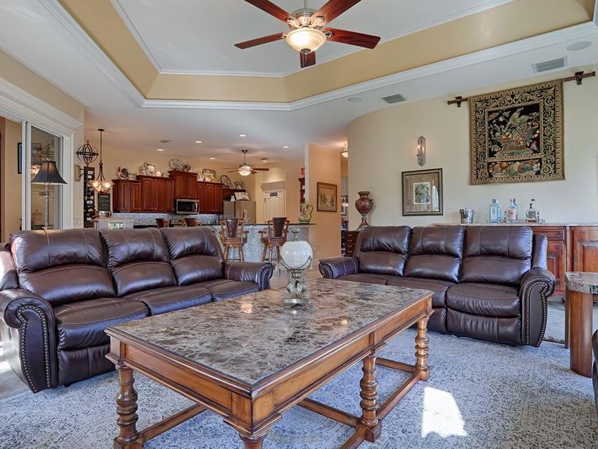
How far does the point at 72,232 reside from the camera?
9.61ft

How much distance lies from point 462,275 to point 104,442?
3.12 meters

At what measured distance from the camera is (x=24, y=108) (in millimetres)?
4225

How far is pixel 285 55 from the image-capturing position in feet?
16.0

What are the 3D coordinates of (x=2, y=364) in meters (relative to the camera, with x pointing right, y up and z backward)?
(-2.24, -1.06, -2.65)

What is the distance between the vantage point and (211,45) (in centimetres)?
460

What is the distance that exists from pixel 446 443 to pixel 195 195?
32.9 ft

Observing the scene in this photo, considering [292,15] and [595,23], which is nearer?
[292,15]

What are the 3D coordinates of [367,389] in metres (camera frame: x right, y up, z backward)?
(0.33, -0.80, -1.70)

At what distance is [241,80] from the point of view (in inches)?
219

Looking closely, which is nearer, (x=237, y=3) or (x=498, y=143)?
(x=237, y=3)

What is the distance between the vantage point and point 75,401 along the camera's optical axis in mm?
2089

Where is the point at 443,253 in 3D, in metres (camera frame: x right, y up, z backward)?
(1.53, -0.31, -3.66)

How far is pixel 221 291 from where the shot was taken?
312 centimetres

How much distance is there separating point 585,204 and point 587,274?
8.01 feet

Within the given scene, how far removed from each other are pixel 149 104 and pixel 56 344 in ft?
14.7

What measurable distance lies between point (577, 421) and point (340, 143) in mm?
7316

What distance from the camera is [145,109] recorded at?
579cm

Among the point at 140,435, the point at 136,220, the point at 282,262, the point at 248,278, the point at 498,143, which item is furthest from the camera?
the point at 136,220

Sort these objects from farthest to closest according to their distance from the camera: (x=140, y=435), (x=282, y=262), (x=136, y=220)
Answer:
(x=136, y=220)
(x=282, y=262)
(x=140, y=435)

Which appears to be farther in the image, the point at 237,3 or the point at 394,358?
the point at 237,3

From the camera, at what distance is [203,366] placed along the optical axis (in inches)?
46.0

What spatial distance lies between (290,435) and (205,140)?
24.5ft
